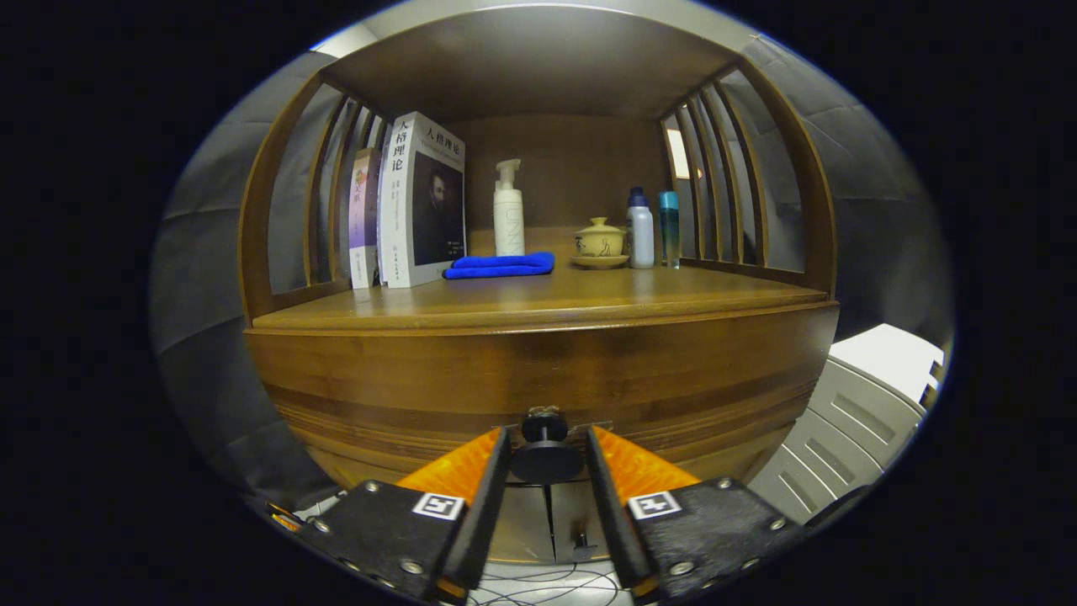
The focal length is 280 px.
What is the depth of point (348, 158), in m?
0.250
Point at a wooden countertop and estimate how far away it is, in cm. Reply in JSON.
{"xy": [639, 300], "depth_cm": 17.7}
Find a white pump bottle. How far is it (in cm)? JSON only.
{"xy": [508, 211], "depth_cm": 36.2}
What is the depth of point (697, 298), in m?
0.173
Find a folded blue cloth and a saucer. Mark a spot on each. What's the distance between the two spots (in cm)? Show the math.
Folded blue cloth: pixel (501, 265), depth ≈ 34.4 cm
Saucer: pixel (601, 263), depth ≈ 37.0 cm
Offset across the image ≈ 13.3 cm
Depth offset = 37.0 − 34.4 = 2.6 cm
Straight-line distance = √(offset across the image² + depth offset²) = √(13.3² + 2.6²) = 13.6 cm
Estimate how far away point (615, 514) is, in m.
0.063
